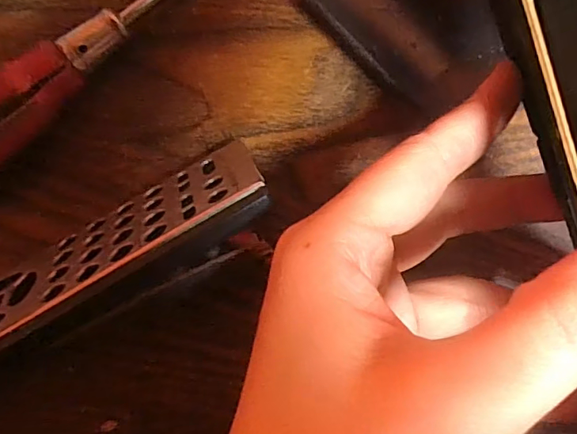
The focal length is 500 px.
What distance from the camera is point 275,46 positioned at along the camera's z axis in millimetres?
179

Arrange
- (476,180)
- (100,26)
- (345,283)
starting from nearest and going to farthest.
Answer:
(345,283)
(476,180)
(100,26)

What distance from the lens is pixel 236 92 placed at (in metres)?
0.18

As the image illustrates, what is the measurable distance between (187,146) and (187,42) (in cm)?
3.6

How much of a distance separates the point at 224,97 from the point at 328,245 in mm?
92

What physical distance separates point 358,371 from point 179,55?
0.13 meters

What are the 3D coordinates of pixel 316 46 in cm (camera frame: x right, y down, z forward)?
(1.0, -6.0, 17.9)

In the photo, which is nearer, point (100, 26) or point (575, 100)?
point (575, 100)

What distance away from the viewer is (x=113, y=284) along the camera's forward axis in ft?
0.44

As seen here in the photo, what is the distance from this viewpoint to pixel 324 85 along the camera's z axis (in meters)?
0.18

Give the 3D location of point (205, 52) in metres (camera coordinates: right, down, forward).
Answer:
(-0.028, -0.057, 0.179)

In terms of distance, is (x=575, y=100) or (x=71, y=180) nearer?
(x=575, y=100)

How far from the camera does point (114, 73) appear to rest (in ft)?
0.57

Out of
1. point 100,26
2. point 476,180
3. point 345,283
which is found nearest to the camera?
point 345,283

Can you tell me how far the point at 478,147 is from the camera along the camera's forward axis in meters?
0.12

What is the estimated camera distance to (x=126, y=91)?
0.18m

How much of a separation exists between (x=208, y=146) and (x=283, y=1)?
2.25 inches

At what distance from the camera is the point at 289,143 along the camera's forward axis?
17.9cm

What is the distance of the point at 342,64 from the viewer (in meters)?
0.18

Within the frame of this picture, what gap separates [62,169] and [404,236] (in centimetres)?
11.9

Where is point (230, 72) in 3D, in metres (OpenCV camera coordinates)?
(-0.020, -0.051, 0.180)

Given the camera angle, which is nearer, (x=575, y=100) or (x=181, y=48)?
(x=575, y=100)
